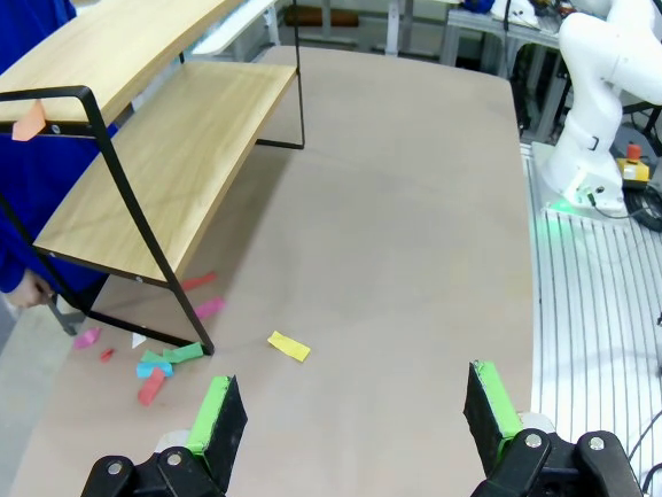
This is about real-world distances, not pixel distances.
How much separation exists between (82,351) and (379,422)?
0.40 m

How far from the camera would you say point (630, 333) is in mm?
641

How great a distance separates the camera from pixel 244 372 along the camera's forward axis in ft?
1.55

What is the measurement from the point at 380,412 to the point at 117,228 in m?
0.35

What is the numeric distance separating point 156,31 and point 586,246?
85.3 cm

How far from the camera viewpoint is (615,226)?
800 millimetres

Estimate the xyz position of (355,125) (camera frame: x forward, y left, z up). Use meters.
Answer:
(0.763, -0.046, 0.231)

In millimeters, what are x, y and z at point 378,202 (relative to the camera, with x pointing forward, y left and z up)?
(640, -73, 71)

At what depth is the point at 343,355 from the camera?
48.6cm

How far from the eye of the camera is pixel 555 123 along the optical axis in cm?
214.5

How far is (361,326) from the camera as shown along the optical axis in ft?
1.67

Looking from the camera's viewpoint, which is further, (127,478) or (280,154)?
(280,154)

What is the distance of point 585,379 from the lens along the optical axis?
0.59 m

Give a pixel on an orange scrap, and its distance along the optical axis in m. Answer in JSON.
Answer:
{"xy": [29, 121], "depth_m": 0.222}

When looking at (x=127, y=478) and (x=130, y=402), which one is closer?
(x=127, y=478)

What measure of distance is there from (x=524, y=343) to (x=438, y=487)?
21.6 centimetres

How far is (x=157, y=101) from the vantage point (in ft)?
1.80

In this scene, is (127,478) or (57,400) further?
(57,400)
